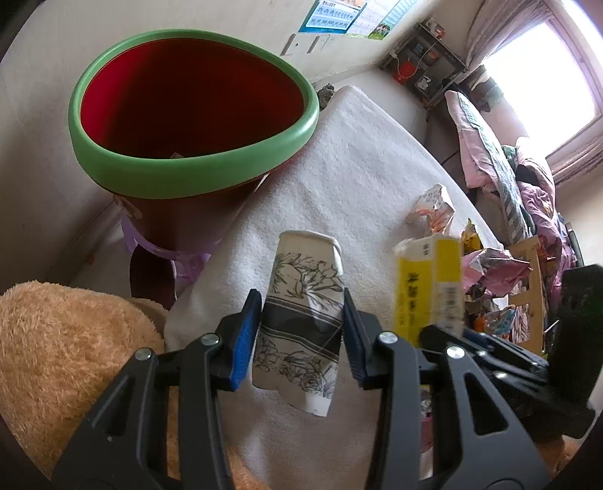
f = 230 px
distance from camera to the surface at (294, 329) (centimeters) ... 9.8
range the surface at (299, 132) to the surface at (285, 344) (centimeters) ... 14.4
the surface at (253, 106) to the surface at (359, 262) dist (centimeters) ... 24.1
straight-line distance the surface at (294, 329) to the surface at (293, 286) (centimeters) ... 2.0
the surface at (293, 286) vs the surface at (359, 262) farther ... surface at (359, 262)
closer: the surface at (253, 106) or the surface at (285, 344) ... surface at (285, 344)
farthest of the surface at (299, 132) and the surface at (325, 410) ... surface at (299, 132)
